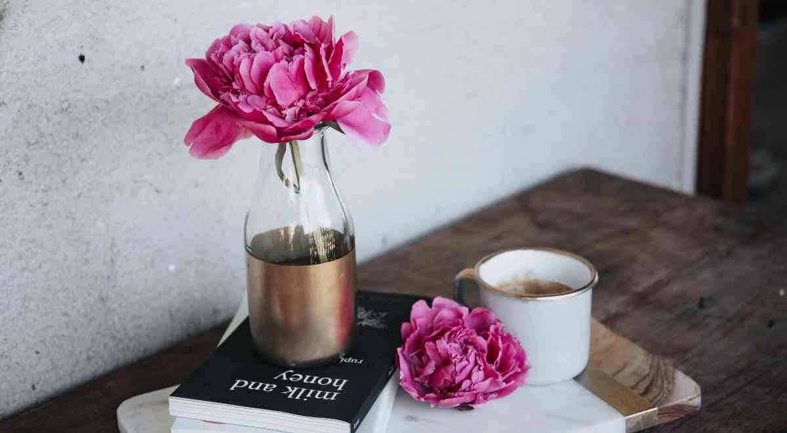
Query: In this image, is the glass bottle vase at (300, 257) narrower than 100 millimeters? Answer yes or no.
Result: Yes
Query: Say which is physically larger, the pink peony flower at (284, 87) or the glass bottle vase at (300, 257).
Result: glass bottle vase
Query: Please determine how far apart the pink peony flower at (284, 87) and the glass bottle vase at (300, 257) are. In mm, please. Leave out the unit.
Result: 135
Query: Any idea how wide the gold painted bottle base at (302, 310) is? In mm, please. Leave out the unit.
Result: 76
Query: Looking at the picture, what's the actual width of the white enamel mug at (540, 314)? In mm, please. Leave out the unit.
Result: 81
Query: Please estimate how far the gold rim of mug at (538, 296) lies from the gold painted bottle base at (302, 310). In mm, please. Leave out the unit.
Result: 175
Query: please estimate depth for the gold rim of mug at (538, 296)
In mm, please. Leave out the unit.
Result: 873
